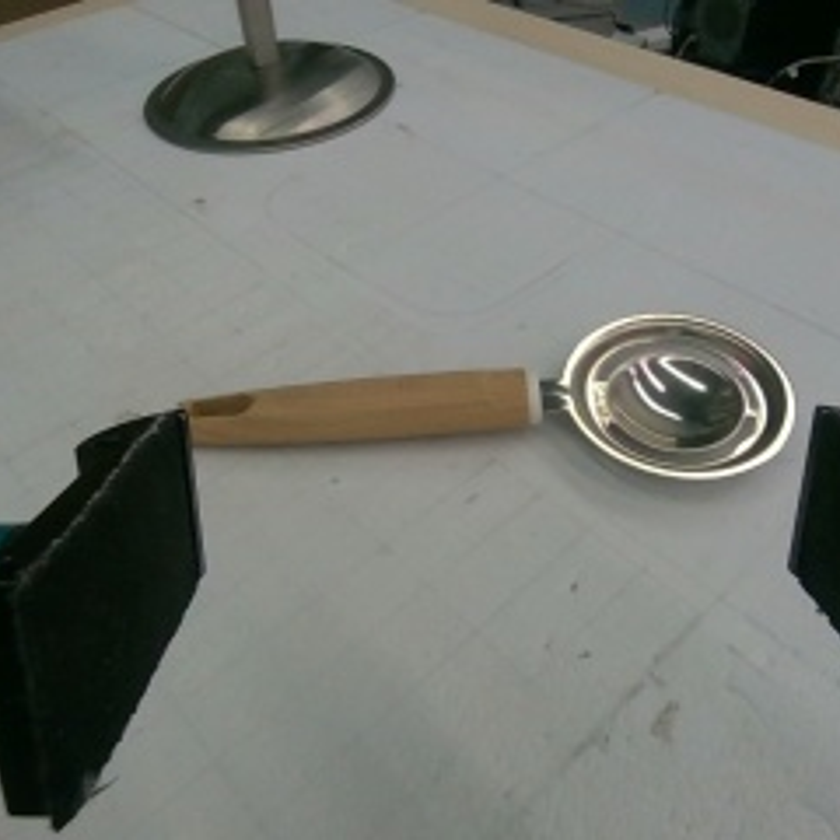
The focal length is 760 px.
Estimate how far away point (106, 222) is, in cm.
36.0
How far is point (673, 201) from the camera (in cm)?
34.1
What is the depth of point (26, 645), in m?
0.063
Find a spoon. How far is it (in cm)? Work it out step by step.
Location: (677, 393)
Opposite edges: (211, 397), (789, 397)
Size in pixels = 789 - 211 = 578 px
Real size ≈ 18.9 cm
Distance from the camera = focal length × real size / size in pixels = 760 × 18.9 / 578 = 24.9 cm
